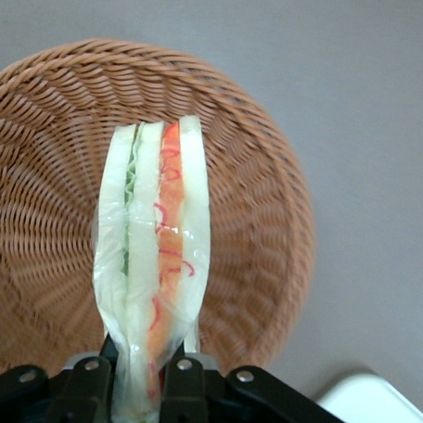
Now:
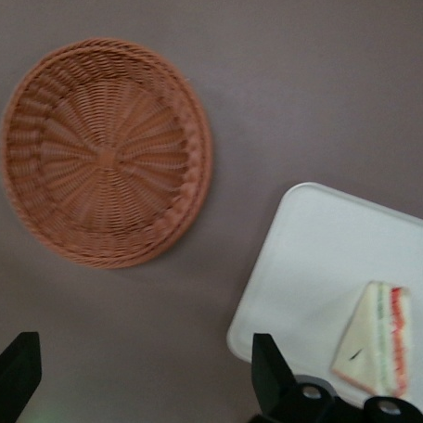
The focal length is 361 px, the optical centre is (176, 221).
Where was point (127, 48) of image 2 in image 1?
[239, 103]
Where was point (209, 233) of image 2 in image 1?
hidden
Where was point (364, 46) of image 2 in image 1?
out of view
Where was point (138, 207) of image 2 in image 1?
hidden
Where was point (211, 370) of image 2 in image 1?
out of view
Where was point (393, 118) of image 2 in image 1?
out of view
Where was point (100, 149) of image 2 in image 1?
hidden
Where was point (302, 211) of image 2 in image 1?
[353, 404]
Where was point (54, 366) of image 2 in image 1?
out of view
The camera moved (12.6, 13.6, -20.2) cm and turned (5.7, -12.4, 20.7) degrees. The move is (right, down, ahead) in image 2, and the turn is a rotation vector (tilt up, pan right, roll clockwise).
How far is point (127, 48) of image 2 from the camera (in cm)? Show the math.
Same point in image 1: (239, 103)
Lens distortion: small
Corrected for the turn = (239, 103) rotated by (-5.7, 12.4, -20.7) degrees = (277, 107)
Parallax in x = 277 - 127 = 150 px
Pixels from centre = 277 - 176 = 101 px
Depth = (focal length * move right - pixels from centre * move ahead) / parallax = (361 * 12.6 - 101 * (-20.2)) / 150 = (4548.6 - (-2040.2)) / 150 = 6588.8 / 150 = 43.9 cm
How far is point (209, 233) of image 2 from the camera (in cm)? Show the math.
Same point in image 1: hidden, so can't triangulate
Depth ~ 51.0 cm
